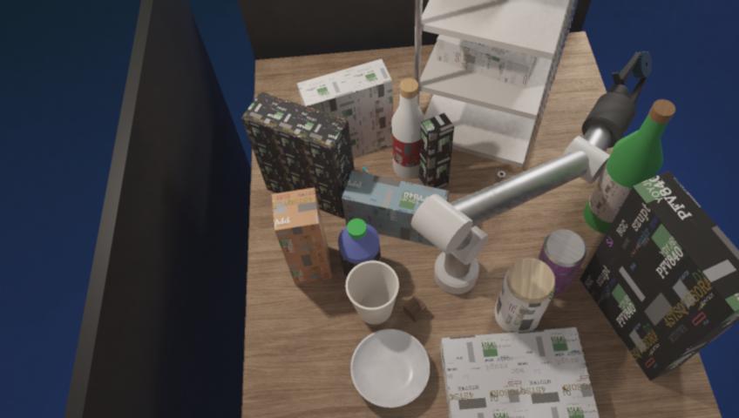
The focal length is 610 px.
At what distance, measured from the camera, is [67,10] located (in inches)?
100.63

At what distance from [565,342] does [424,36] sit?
76.7 cm

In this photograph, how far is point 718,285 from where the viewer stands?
732mm

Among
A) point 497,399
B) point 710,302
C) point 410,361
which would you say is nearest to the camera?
point 710,302

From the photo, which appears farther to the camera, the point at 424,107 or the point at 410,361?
the point at 424,107

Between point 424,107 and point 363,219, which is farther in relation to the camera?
point 424,107

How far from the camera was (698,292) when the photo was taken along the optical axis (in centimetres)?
76.5

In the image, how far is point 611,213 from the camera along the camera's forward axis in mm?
1046

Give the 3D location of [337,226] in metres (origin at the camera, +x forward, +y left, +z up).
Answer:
(1.139, 0.059, -0.033)

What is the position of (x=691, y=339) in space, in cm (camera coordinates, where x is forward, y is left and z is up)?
(81.7, -42.8, -17.3)

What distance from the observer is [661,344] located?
2.930 ft

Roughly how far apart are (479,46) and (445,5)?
111mm

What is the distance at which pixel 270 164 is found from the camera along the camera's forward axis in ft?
3.587

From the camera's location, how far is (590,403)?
2.972ft

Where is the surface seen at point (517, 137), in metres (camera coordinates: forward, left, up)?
(1.207, -0.290, 0.141)

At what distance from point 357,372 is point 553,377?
30.1 cm

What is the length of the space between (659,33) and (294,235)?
1.963 meters

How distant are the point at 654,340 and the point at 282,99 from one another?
0.687m

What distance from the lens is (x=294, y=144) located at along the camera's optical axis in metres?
1.001

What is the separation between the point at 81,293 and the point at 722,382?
185.1 cm

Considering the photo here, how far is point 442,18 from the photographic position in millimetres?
980

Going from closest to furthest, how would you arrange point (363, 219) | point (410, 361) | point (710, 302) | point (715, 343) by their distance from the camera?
point (710, 302) → point (410, 361) → point (363, 219) → point (715, 343)

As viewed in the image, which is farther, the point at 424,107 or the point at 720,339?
the point at 720,339
